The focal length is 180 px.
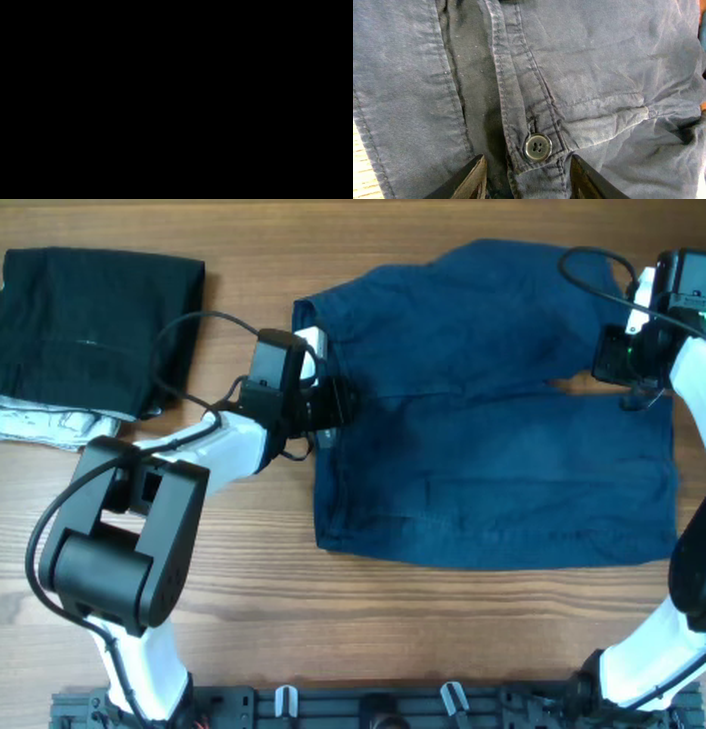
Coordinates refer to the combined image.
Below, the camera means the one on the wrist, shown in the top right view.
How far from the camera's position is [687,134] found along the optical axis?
0.218 meters

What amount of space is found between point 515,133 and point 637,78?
0.146 metres

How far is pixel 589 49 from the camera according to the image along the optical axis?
0.499ft

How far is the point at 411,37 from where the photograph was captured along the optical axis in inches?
3.29

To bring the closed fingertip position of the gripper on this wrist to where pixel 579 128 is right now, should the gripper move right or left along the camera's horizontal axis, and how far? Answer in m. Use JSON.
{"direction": "right", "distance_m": 0.036}

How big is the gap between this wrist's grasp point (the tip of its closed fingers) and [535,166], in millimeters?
15

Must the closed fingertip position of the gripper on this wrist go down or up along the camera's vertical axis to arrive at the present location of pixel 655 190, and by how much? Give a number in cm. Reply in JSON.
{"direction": "down", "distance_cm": 4.9}

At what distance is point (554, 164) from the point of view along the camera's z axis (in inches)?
4.58

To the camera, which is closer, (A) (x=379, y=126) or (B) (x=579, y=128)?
(A) (x=379, y=126)

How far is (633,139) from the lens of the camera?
0.190 meters

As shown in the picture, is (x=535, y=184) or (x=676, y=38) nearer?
(x=535, y=184)

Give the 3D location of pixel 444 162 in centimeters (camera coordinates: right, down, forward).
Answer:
(-4.3, 3.1, 8.8)

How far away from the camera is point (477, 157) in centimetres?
8.7

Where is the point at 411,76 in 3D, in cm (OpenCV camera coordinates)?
(-5.6, -1.1, 8.3)

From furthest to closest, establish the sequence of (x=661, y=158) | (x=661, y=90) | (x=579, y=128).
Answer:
1. (x=661, y=90)
2. (x=661, y=158)
3. (x=579, y=128)

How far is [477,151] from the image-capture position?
0.098m

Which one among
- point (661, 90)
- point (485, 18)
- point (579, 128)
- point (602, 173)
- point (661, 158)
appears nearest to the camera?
point (485, 18)

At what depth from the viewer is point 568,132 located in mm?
121

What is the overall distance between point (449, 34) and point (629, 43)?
165 mm

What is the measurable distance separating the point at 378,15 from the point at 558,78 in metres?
0.101

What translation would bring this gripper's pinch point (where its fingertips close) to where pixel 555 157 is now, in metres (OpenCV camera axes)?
(0.017, 0.003, 0.019)

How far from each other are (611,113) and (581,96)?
0.116ft

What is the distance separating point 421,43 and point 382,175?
0.061m

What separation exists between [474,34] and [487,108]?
0.140 ft

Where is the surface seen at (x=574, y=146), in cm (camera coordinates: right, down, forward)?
(3.0, 3.2, 12.1)

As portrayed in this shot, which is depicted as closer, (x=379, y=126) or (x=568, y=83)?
(x=379, y=126)

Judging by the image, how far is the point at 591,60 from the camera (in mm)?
151
